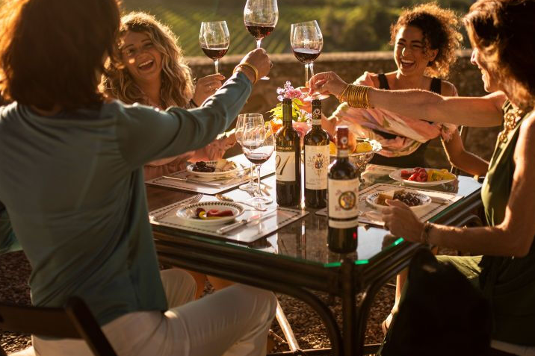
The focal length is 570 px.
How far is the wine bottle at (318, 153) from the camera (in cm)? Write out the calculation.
Edges: (316, 98), (316, 210)
Physical span ≈ 40.2 cm
Apparent span = 210 - 98 = 112 px
Distance = focal length · physical span / apparent span = 570 · 40.2 / 112 = 204.6 cm
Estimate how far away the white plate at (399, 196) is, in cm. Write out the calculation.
Edges: (365, 199), (431, 200)
Physical span ≈ 24.7 cm
Apparent span = √((431 - 365)² + (200 - 199)²) = 66 px
Distance = focal length · physical span / apparent span = 570 · 24.7 / 66 = 213.3 cm
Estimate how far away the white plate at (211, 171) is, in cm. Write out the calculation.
Edges: (187, 173), (243, 168)
Physical span ≈ 25.4 cm
Apparent span = √((243 - 187)² + (173 - 168)²) = 56 px
Distance = focal length · physical span / apparent span = 570 · 25.4 / 56 = 258.5 cm
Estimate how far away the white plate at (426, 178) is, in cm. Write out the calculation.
Edges: (390, 177), (456, 177)
Physical span ≈ 28.1 cm
Apparent span = 456 - 390 = 66 px
Distance = focal length · physical span / apparent span = 570 · 28.1 / 66 = 242.7 cm
